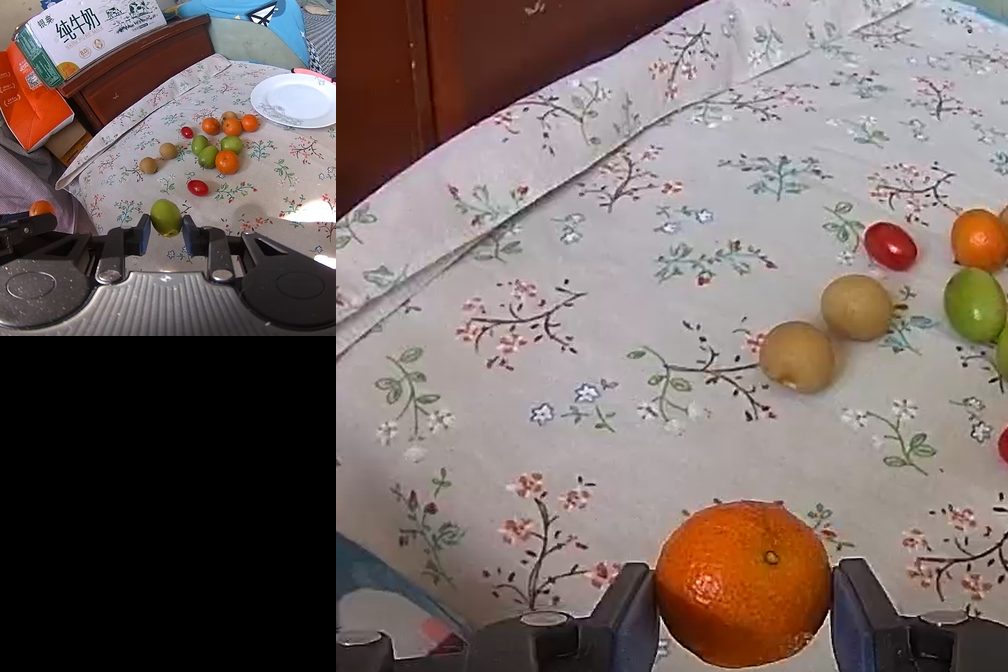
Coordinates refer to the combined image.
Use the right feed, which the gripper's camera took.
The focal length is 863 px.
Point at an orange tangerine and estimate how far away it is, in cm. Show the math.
Location: (742, 582)
Edge pixels: (743, 502), (743, 669)
Size in pixels = 669 - 502 = 167 px
Actual size ~ 2.9 cm
Distance = focal length * actual size / size in pixels = 863 * 2.9 / 167 = 15.0 cm
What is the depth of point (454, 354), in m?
0.34
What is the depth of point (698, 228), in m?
0.42
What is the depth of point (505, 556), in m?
0.29
